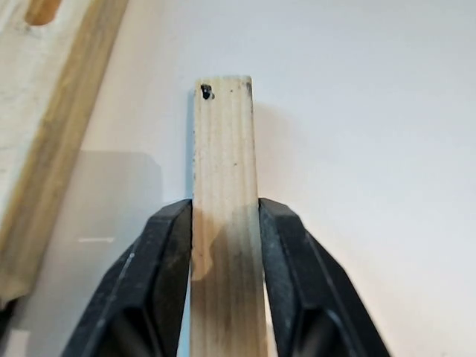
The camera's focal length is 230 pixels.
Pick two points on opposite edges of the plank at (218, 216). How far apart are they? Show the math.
True size ≈ 2.7 cm
Edges: (193, 216), (257, 216)
Size in pixels = 257 - 193 = 64 px
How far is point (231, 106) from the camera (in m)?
0.10
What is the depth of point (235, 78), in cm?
10.6
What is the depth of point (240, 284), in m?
0.09
